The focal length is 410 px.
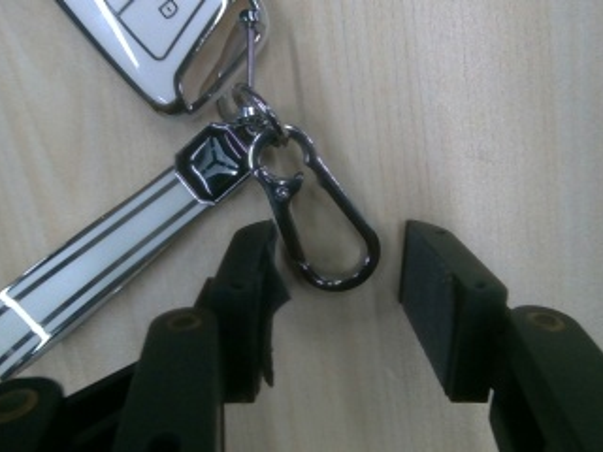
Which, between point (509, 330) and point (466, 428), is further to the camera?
point (466, 428)

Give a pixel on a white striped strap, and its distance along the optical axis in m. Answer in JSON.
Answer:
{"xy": [81, 274], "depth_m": 0.108}

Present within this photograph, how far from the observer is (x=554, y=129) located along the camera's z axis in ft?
0.324

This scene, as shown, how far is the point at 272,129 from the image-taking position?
0.102m

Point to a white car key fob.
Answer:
[161,38]

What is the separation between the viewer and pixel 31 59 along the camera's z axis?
106mm

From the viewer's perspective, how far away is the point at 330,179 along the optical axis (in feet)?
0.334

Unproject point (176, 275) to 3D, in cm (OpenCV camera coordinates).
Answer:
(-3.5, 1.4, 11.6)

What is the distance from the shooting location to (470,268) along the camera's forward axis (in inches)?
2.85

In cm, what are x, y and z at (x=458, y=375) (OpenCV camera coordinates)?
(2.7, 2.6, 7.1)

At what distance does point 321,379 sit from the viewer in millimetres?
117

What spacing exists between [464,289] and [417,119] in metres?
0.050

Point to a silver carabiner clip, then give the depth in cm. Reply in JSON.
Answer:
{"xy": [321, 226], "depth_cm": 11.0}

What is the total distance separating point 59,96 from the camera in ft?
0.352

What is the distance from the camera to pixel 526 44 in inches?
3.77

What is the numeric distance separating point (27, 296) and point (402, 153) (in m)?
0.104

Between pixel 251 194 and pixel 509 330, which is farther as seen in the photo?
pixel 251 194

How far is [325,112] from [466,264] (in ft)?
0.170
